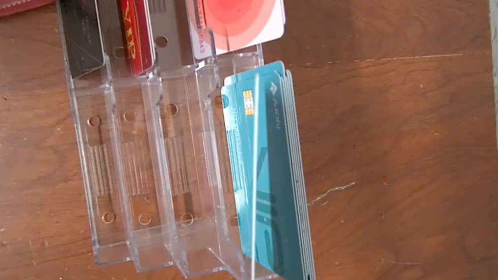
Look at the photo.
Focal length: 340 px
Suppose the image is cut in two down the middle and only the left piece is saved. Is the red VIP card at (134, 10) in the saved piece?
yes
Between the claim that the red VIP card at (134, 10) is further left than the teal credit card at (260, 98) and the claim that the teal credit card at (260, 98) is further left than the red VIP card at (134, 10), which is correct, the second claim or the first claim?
the first claim
